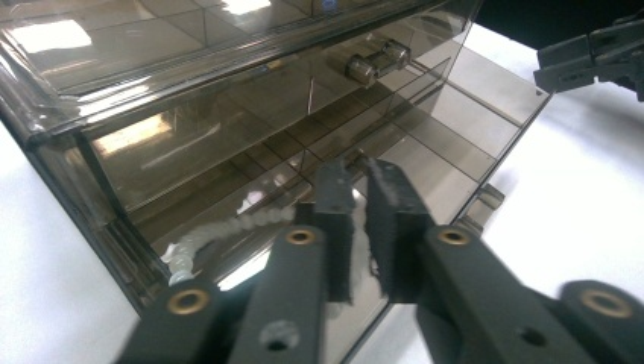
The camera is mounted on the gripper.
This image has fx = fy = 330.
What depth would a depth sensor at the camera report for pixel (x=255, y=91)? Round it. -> Roughly 10 centimetres.
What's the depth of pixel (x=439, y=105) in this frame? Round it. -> Roughly 24 centimetres.
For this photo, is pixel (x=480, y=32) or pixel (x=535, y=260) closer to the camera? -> Pixel (x=535, y=260).
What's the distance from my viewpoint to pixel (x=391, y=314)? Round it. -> Roughly 16 centimetres.
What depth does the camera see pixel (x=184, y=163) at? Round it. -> Roughly 9 centimetres.
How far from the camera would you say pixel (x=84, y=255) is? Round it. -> Roughly 15 centimetres.
